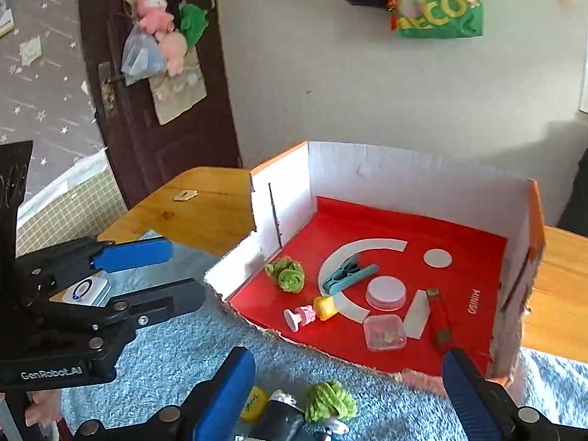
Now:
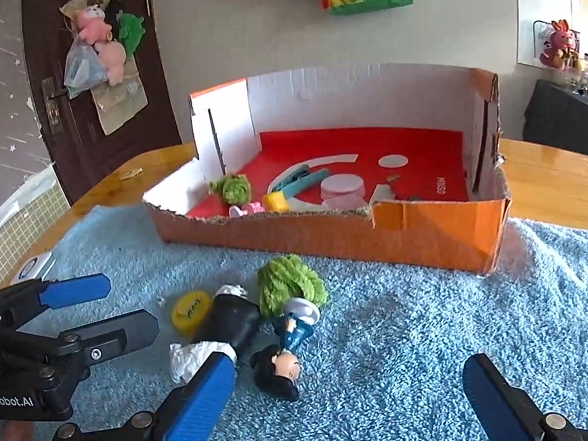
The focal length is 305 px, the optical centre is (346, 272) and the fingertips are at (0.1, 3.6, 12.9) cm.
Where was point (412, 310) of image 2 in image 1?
[415, 438]
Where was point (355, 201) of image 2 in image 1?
[392, 322]
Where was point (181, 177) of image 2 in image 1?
[240, 252]
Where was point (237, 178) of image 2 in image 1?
[292, 267]
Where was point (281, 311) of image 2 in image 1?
[320, 423]
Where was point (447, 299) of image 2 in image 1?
[444, 430]
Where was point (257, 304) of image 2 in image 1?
[303, 413]
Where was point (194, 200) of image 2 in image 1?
[251, 271]
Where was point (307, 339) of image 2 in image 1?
out of view
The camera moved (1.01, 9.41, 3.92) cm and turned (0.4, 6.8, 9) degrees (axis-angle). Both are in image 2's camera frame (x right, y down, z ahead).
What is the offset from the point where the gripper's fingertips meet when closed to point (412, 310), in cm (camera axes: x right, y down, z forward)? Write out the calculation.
Same point in image 1: (415, 438)
Lens distortion: too large to triangulate
Estimated depth ≈ 16.5 cm
Right of the camera = (x - centre x) × depth / focal length = (412 - 346) × 16.5 / 305 = 3.6 cm
Down from the camera = (y - centre y) × depth / focal length = (310 - 272) × 16.5 / 305 = 2.1 cm
Offset = (right, down, depth) - fingertips = (3.6, 2.1, 16.5) - (0.1, 3.6, 12.9) = (3.5, -1.5, 3.6) cm
Between the fingers? no
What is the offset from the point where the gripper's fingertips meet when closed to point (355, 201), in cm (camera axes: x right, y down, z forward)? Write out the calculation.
Same point in image 1: (392, 322)
Lens distortion: small
Corrected for the turn = (392, 322) rotated by (-0.4, -6.8, -9) degrees = (363, 319)
Disparity in y = 319 - 201 = 118 px
Pixels from centre = 319 - 272 = 47 px
Depth = (focal length × move down - pixels from centre × move ahead) / disparity = (305 × 9.41 - 47 × 3.92) / 118 = (2870.05 - 184.24) / 118 = 2685.81 / 118 = 22.8 cm
Right of the camera = (x - centre x) × depth / focal length = (355 - 346) × 22.8 / 305 = 0.7 cm
Down from the camera = (y - centre y) × depth / focal length = (201 - 272) × 22.8 / 305 = -5.3 cm
Offset = (right, down, depth) - fingertips = (0.7, -5.3, 22.8) - (0.1, 3.6, 12.9) = (0.6, -8.9, 9.9) cm
Between the fingers? no
